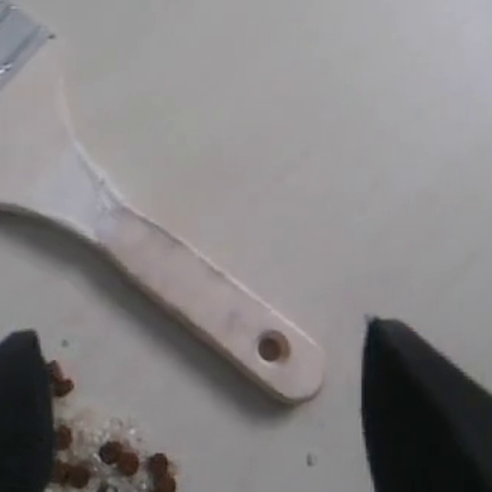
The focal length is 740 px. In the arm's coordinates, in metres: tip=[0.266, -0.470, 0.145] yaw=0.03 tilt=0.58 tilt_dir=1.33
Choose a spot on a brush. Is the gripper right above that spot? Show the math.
Brush: at (6, 143)
Going straight down, the gripper lands at: (125, 350)
Offset right in the picture ≈ -0.048 m
Offset up in the picture ≈ 0.078 m
Picture right, in the arm's axes = (cos(yaw), sin(yaw)) = (cos(0.03), sin(0.03)) = (1.000, 0.030)
Picture up, in the arm's axes = (-sin(yaw), cos(yaw)) = (-0.030, 1.000)
Move = offset right × picture right + offset up × picture up = -0.048 × (1.000, 0.030) + 0.078 × (-0.030, 1.000) = (-0.050, 0.077) m
Goal = tip + move = (0.266, -0.470) + (-0.050, 0.077) = (0.216, -0.393) m
Length of the move = √((-0.050)² + 0.077²) = 0.092 m
Lined up (within 0.02 m)? 0.092 ≥ 0.02, so no
